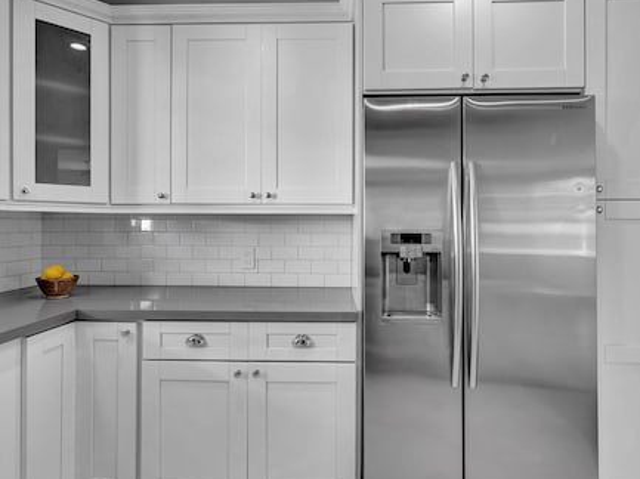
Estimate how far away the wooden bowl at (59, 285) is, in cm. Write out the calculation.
Edge pixels: (35, 280), (78, 278)
Physical size ≈ 20.4 cm
Size in pixels = √((78 − 35)² + (280 − 278)²) = 43 px
Focal length ≈ 550 px
Depth = focal length × physical size ÷ size in pixels = 550 × 20.4 ÷ 43 = 260.9 cm
